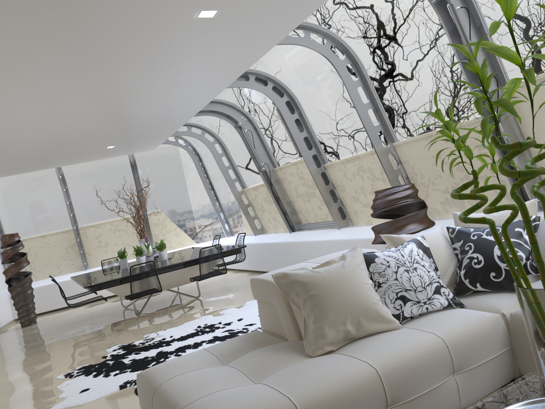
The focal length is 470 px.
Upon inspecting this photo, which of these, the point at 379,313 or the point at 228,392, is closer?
the point at 228,392

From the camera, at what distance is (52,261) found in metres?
10.7

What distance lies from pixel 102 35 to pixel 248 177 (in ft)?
19.7

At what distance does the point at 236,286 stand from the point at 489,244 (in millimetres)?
5972

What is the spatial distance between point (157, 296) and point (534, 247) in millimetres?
8730

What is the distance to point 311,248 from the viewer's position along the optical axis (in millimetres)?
7488

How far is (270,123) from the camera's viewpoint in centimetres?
791

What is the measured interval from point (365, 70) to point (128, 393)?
4282mm

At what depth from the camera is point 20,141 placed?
651cm

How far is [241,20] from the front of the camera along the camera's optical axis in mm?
3985

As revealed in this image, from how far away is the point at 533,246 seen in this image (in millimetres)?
1353

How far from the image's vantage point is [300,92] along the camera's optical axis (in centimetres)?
681

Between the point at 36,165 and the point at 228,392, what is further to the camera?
the point at 36,165

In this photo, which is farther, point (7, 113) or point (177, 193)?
point (177, 193)

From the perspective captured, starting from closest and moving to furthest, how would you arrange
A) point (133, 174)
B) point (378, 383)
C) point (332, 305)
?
point (378, 383) → point (332, 305) → point (133, 174)

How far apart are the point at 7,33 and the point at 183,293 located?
561 cm

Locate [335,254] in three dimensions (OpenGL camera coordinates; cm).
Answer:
(48, -38, -361)

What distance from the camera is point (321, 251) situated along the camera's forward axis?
7.23m

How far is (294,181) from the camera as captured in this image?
8037 millimetres

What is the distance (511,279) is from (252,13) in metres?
2.79

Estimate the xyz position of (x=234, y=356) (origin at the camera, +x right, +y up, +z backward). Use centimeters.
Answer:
(-24, -94, -293)

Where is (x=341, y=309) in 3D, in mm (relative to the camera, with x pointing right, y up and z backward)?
(391, -588, -2654)

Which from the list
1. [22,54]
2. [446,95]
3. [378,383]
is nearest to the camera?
[378,383]
